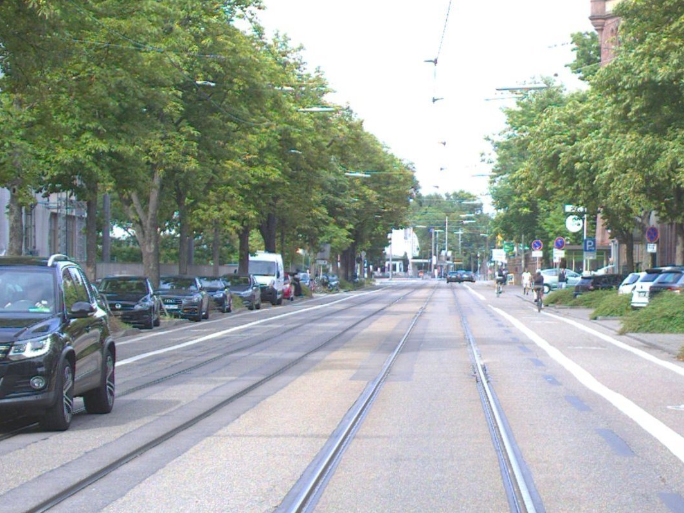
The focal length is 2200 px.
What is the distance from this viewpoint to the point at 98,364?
21541mm

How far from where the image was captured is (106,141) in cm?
5415

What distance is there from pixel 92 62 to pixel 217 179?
93.0ft

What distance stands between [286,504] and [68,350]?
7.11m

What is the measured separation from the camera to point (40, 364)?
2067 centimetres

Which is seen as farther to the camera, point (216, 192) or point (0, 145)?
point (216, 192)

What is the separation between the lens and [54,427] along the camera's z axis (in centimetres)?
2093

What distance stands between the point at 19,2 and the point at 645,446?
1934 centimetres

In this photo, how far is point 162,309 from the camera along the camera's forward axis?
59.9 metres

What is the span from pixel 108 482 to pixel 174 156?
1870 inches

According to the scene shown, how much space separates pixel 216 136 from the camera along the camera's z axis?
69.8m

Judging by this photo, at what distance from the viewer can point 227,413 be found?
23.1 metres

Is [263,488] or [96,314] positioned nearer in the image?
[263,488]

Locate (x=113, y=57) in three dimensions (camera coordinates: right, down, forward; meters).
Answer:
(-4.74, -4.11, 46.09)

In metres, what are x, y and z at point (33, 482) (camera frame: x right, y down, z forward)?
(-2.17, 1.58, 15.54)

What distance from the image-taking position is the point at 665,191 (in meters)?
78.4

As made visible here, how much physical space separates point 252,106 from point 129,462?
195ft

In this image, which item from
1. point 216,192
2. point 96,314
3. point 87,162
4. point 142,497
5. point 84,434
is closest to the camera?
point 142,497

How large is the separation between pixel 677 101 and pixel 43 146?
3010 centimetres

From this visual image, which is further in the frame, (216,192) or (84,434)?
(216,192)

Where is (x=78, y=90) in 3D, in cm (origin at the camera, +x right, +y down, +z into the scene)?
(-555, -347, 4687)

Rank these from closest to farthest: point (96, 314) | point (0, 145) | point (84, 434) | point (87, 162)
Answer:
1. point (84, 434)
2. point (96, 314)
3. point (0, 145)
4. point (87, 162)

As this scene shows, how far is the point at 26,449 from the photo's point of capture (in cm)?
1837
